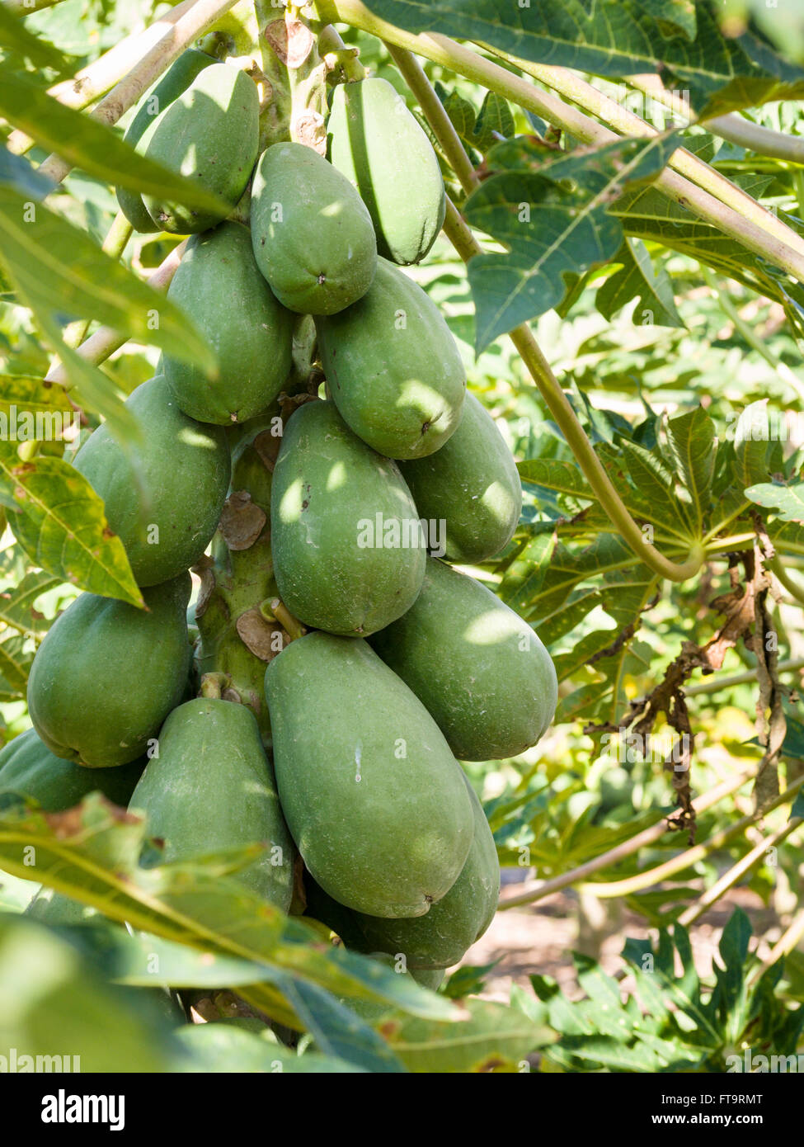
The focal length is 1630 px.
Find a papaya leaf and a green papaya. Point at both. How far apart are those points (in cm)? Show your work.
Papaya leaf: pixel (551, 228), depth ≈ 114.4 cm
Green papaya: pixel (366, 778), depth ≈ 119.9 cm
Gap in the image plane ≈ 41.4 cm
Depth gap = 119.9 − 114.4 = 5.5 cm
Distance = √(gap in the image plane² + depth gap²) = √(41.4² + 5.5²) = 41.8 cm
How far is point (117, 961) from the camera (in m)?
0.898
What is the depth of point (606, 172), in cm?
114.4
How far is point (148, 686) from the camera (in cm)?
128.3
